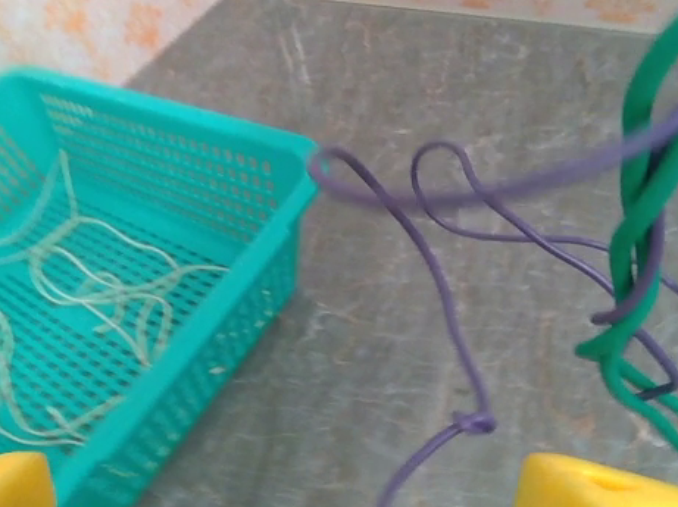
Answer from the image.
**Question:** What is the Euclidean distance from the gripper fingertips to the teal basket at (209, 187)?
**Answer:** About 0.328 m.

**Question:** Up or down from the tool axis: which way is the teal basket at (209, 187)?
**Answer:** Down.

